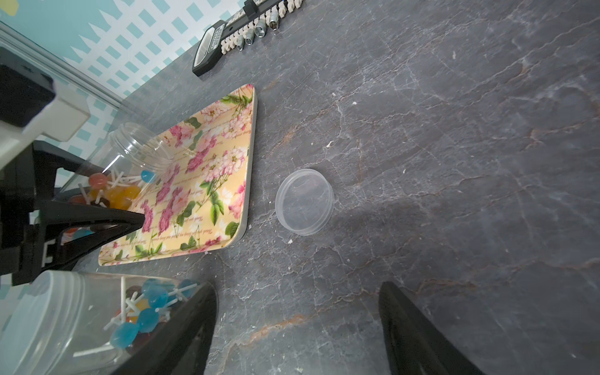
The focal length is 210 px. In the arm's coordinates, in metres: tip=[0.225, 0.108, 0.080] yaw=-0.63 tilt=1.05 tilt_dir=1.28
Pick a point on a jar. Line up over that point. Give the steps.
Jar: pixel (136, 152)
Where the gripper would land: (347, 303)
Gap right in the picture ≈ -0.171 m
Gap up in the picture ≈ 0.121 m
Picture right, in the arm's axes = (cos(yaw), sin(yaw)) = (cos(-0.63), sin(-0.63)) = (0.808, -0.589)
Picture up, in the arm's axes = (-sin(yaw), cos(yaw)) = (0.589, 0.808)
Move = gap right × picture right + gap up × picture up = -0.171 × (0.808, -0.589) + 0.121 × (0.589, 0.808) = (-0.067, 0.198) m
Target = tip + move = (0.225, 0.108) + (-0.067, 0.198) = (0.158, 0.306) m
Length of the move = √((-0.067)² + 0.198²) = 0.209 m
Lined up already (within 0.02 m)? 0.209 ≥ 0.02, so no
